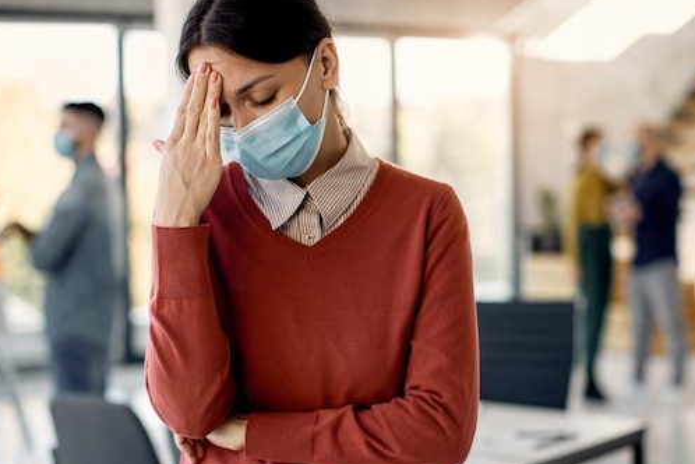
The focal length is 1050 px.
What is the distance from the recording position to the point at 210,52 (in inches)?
52.5

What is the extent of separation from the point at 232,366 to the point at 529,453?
124 centimetres

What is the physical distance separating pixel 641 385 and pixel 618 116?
175 inches

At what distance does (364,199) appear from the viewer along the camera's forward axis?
1.41 m

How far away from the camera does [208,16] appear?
133 centimetres

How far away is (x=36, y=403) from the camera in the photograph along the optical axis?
6.88m

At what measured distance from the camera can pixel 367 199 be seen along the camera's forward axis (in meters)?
1.41

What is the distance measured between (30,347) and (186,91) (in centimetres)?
712

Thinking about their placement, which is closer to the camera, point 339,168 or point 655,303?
point 339,168

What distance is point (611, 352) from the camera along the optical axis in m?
8.59

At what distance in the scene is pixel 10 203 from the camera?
8.01 metres

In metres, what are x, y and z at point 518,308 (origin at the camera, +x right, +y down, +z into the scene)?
(0.53, 0.23, 3.23)

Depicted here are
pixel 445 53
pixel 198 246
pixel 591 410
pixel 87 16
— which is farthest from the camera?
pixel 445 53

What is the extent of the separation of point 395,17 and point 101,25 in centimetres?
265

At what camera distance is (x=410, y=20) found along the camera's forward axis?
944 centimetres

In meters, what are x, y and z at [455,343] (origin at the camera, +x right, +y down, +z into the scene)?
(0.14, 0.14, 1.37)

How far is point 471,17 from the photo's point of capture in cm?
977

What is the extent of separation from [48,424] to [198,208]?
5.27 meters

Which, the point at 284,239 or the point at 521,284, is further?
the point at 521,284

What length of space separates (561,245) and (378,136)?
2.00 meters

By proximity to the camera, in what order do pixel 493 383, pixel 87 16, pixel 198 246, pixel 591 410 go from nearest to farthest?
pixel 198 246
pixel 493 383
pixel 591 410
pixel 87 16

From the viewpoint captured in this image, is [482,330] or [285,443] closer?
[285,443]

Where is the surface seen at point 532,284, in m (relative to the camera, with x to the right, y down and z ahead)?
(1.73, 0.49, 9.79)
